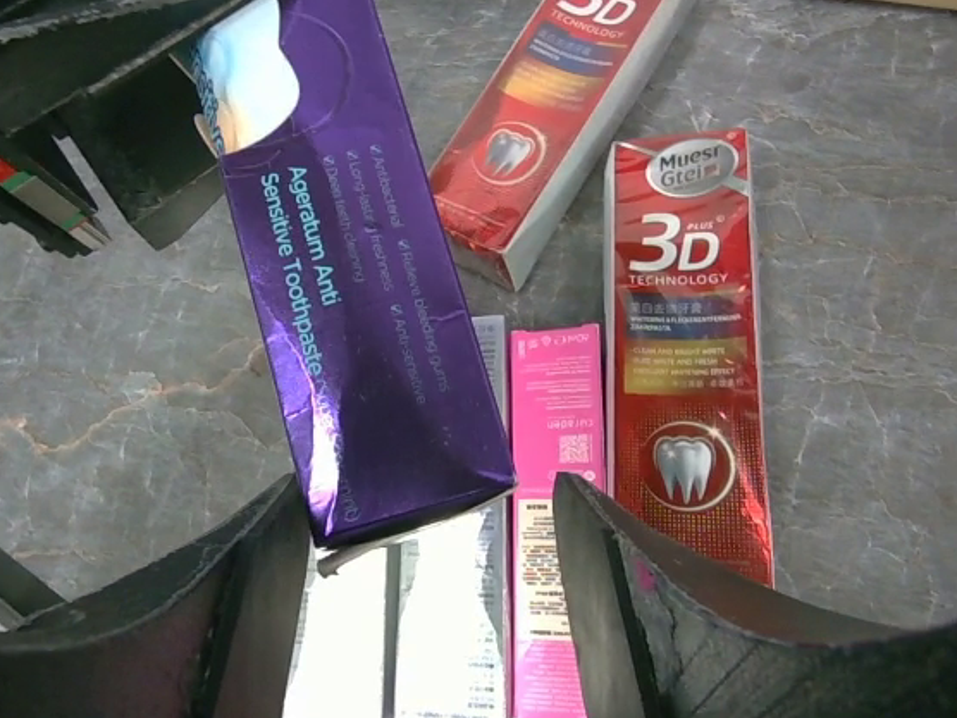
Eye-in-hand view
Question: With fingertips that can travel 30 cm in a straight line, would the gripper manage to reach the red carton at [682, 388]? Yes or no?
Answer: yes

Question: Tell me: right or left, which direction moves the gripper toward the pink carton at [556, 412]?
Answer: right

